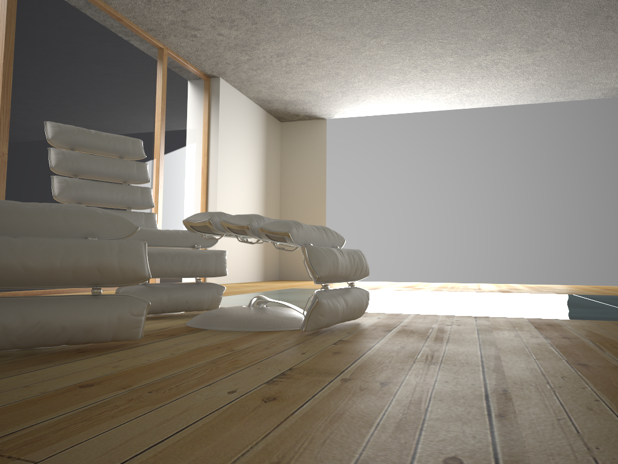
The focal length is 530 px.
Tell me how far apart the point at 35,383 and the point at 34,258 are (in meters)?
0.41

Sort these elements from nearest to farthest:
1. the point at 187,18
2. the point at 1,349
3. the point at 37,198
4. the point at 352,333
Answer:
the point at 1,349 < the point at 352,333 < the point at 37,198 < the point at 187,18

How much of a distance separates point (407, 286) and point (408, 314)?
350 centimetres

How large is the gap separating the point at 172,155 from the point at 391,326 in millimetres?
4096

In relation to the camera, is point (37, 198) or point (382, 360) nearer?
point (382, 360)

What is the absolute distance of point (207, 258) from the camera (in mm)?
2453

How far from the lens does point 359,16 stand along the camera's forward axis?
4775 mm

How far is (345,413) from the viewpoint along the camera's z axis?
33.4 inches

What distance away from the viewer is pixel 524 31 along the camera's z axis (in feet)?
16.6

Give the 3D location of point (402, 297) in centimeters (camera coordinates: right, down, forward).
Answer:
(69, 60, 394)

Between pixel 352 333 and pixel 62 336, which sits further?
pixel 352 333

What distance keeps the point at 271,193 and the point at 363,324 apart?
19.3 ft

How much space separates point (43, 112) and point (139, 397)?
359cm

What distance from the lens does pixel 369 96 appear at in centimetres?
707

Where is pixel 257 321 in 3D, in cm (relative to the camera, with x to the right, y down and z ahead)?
(-19, 38, 192)

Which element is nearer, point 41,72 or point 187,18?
point 41,72

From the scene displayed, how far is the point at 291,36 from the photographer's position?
5220 mm

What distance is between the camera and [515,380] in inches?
43.4

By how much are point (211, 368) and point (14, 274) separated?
1.84 feet

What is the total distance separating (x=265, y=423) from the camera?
0.79m

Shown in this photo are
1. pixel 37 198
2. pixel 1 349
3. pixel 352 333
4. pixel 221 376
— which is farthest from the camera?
pixel 37 198

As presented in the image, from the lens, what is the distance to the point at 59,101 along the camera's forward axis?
13.4 feet

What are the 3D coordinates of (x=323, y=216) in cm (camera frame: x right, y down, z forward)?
(22, 1, 803)
